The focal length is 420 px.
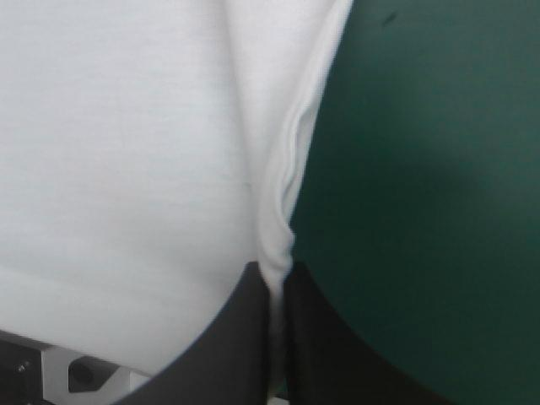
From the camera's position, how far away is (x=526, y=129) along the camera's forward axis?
148 millimetres

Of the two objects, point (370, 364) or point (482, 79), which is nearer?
point (370, 364)

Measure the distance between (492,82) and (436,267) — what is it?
7.2cm

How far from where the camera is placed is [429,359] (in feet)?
0.575

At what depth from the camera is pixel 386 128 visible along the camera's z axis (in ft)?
0.524

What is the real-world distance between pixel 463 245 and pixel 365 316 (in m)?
0.049

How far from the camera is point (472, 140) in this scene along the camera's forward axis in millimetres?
152

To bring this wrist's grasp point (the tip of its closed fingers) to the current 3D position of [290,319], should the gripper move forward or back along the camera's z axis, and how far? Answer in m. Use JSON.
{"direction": "back", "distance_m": 0.032}

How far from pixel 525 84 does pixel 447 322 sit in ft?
0.312

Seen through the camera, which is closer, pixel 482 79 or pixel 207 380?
pixel 207 380

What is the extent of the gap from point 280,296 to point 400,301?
0.275ft

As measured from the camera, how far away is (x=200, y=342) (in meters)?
0.079

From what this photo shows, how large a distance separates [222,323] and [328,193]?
9.2cm

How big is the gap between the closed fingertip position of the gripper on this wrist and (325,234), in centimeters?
5.5

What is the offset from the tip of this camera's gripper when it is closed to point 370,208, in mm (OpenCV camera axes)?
(39, -22, 43)

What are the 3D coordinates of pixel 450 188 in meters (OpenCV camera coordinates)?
(0.068, 0.002, 0.158)

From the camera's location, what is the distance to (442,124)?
0.153 m

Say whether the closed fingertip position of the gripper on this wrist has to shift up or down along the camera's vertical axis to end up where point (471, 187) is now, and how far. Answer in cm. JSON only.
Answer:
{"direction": "up", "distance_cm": 3.0}

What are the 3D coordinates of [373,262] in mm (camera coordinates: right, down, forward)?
(43, 33, 171)

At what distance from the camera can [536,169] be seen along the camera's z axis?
0.151m

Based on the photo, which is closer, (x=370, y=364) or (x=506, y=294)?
(x=370, y=364)

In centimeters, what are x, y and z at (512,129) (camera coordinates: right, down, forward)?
(8.6, -1.9, 14.9)

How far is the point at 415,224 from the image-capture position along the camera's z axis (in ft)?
0.536

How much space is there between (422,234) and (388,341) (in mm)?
50

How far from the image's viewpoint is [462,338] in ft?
0.558
